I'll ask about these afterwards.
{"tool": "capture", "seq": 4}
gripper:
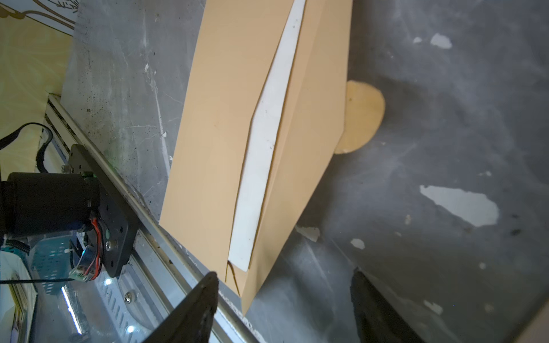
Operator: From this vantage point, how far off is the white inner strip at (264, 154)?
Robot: Somewhere near 12.8 cm.
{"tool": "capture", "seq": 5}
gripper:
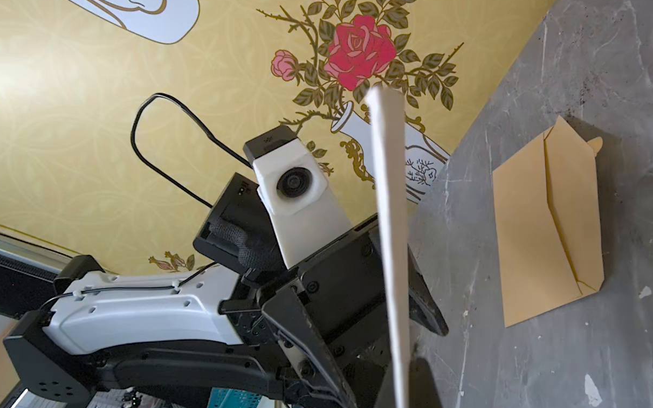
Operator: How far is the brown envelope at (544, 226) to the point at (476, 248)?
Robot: About 10.8 cm apart.
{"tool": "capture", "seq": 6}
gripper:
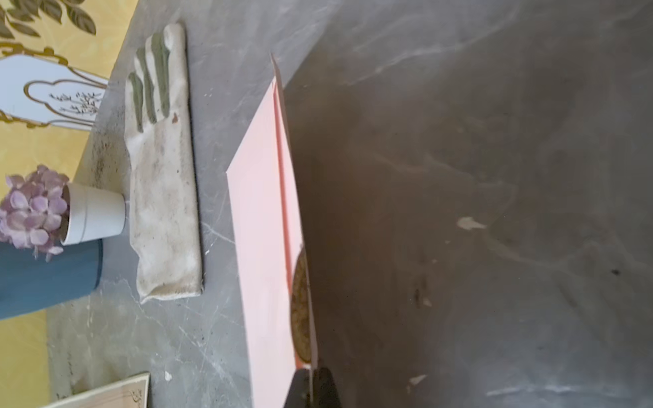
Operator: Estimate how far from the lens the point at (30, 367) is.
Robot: It's 72.0 cm away.
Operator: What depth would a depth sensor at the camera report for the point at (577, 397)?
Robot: It's roughly 11.7 cm from the lens.
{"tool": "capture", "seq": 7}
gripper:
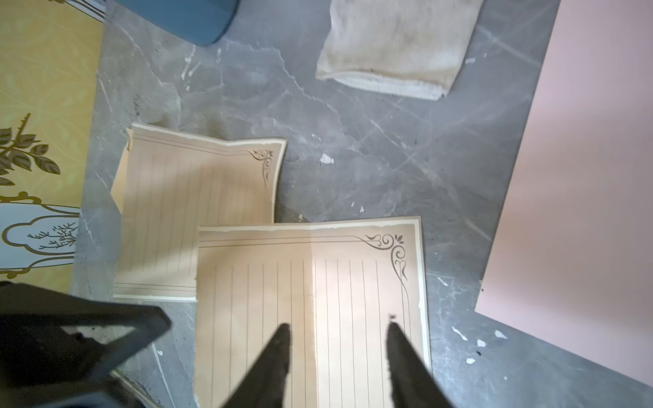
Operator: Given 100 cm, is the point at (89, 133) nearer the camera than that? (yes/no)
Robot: Yes.
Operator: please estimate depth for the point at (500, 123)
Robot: The depth is 16.2 cm.
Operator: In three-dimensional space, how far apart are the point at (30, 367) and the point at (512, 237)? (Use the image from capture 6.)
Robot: They're about 99.5 cm apart.
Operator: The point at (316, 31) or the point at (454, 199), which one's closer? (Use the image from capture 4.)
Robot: The point at (454, 199), it seems.
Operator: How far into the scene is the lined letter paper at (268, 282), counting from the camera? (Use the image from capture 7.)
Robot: It's about 23.7 cm away.
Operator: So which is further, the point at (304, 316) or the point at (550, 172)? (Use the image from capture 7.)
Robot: It's the point at (304, 316).
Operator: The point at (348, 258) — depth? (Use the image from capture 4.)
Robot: I'd estimate 10.2 cm.
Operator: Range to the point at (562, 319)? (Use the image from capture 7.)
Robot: The point at (562, 319) sits about 13.8 cm away.
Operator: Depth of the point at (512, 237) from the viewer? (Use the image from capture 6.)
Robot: Looks like 13.1 cm.
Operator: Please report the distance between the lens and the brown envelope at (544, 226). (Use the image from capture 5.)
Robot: About 36.2 cm from the camera.
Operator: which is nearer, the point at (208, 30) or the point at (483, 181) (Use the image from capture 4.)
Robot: the point at (483, 181)
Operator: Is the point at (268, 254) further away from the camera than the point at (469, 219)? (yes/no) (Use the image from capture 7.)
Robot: Yes.
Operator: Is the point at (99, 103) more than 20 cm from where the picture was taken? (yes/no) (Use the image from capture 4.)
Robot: Yes.
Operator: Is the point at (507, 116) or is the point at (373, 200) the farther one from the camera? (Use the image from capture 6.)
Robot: I think the point at (373, 200).
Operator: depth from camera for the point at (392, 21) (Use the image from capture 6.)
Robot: Estimated at 16.7 cm.
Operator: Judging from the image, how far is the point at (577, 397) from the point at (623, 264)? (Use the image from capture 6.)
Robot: Looks like 4.3 cm.
